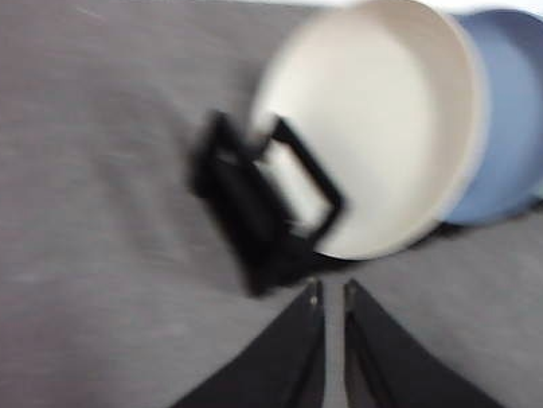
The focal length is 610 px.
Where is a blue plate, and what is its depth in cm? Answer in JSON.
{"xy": [534, 76], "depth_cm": 52.3}
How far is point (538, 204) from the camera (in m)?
0.671
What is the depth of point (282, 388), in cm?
8.6
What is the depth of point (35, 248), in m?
0.401
